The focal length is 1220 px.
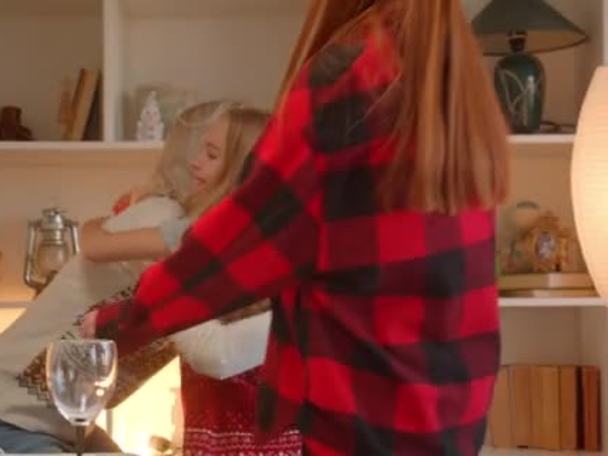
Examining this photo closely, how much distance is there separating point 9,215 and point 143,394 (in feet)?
1.95

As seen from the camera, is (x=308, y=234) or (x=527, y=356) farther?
(x=527, y=356)

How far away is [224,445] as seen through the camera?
1963mm

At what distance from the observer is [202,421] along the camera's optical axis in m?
1.98

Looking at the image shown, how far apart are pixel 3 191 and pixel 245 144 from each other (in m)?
1.32

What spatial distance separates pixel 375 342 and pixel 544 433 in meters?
2.03

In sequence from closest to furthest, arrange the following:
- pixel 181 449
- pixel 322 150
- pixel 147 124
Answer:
pixel 322 150 → pixel 181 449 → pixel 147 124

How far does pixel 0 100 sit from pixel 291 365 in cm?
229

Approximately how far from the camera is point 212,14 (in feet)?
10.7

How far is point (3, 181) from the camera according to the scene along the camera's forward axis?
10.8 ft

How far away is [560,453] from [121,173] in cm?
135

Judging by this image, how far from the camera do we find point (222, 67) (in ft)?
10.7

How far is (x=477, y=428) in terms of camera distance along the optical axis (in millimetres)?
1206

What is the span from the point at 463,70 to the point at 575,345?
2.16m

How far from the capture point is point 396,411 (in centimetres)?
114

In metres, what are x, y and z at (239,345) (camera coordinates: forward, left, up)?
(1.91, 0.10, -0.18)

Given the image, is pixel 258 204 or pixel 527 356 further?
pixel 527 356

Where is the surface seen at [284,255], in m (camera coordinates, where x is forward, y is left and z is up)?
(1.16, 0.02, -0.03)

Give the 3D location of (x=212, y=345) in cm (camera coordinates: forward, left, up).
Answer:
(188, 14, -18)

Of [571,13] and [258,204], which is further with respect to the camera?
[571,13]

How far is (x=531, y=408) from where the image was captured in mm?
3061

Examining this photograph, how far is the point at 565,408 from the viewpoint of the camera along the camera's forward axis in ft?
9.96

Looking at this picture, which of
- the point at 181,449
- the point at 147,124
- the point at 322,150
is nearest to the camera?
the point at 322,150
